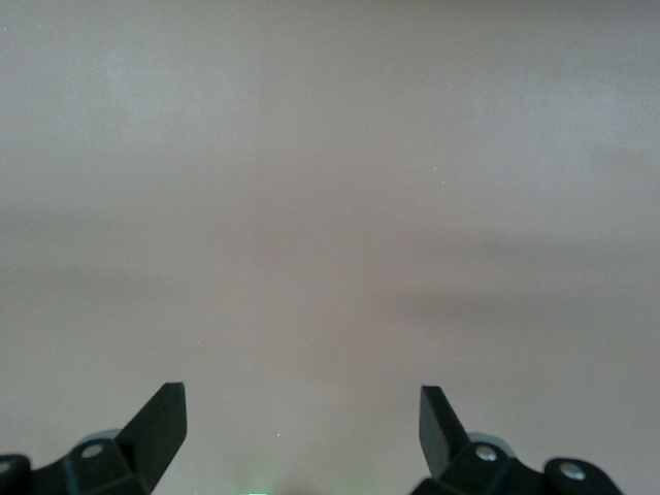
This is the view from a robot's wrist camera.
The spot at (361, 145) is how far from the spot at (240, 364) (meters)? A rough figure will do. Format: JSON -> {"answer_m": 0.38}
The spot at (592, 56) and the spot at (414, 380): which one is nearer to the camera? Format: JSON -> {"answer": "spot at (592, 56)"}
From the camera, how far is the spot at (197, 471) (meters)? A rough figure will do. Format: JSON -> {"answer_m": 0.68}
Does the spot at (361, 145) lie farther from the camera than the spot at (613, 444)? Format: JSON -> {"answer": false}
